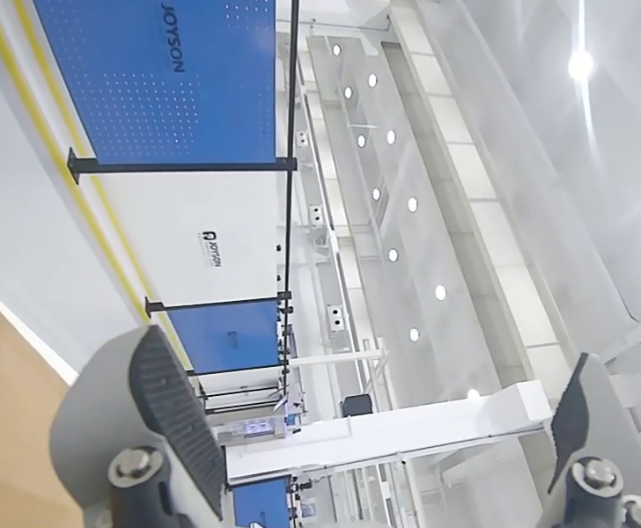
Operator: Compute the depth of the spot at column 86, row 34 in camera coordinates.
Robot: Close to 1967 millimeters.
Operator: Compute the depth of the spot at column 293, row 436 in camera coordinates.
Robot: Close to 5425 millimeters.
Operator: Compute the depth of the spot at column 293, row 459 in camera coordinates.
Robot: Close to 5260 millimeters.
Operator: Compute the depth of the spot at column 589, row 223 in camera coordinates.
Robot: Close to 4859 millimeters.
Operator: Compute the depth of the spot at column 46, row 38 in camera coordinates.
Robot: Close to 1962 millimeters.
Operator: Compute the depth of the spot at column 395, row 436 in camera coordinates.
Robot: Close to 5279 millimeters.
